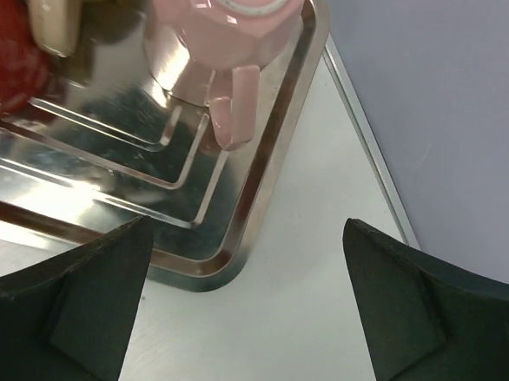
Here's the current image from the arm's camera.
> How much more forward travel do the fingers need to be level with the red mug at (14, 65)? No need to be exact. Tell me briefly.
8 centimeters in the pointing direction.
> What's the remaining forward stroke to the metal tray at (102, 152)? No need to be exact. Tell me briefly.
8 centimeters along the approach axis.
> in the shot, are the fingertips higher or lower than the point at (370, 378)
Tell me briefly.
In the shot, the fingertips appear higher than the point at (370, 378).
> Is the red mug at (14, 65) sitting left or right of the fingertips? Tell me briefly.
Looks like left.
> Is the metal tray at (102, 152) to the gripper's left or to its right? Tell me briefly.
Left.
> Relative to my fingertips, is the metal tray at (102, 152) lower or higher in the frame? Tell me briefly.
The metal tray at (102, 152) is higher in the frame.
